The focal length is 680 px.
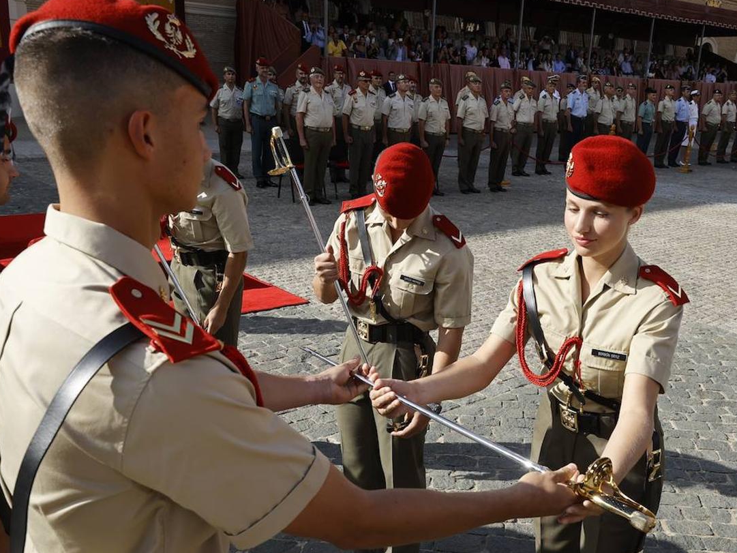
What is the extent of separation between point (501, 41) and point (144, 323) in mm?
26925

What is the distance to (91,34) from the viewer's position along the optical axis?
3.97ft

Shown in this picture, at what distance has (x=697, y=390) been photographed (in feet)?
17.6

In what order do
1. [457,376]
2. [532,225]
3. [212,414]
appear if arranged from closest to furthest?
[212,414], [457,376], [532,225]

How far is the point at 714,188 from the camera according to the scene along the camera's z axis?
1697 cm

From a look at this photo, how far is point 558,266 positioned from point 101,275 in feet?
6.03

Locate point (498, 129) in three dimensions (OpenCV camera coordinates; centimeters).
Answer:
(297, -336, 1536)

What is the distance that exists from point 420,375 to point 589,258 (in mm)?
1040

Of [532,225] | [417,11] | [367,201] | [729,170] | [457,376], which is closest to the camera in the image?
[457,376]

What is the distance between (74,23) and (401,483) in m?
2.46

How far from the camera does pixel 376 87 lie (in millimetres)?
14404

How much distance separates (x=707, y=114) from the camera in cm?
2166

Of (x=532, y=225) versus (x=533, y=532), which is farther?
(x=532, y=225)

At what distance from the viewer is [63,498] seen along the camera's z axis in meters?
1.18

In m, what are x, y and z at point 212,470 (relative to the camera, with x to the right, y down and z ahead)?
(-0.27, 0.33, 1.15)

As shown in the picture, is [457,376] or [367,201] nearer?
[457,376]

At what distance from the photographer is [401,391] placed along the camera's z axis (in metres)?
2.53

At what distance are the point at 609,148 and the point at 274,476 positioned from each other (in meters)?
1.68

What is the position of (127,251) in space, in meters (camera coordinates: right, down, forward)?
(-0.46, -0.05, 1.30)

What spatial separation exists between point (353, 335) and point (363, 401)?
337 mm

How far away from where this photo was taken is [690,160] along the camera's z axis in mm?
22680

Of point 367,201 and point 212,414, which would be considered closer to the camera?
point 212,414

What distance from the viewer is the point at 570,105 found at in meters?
18.4
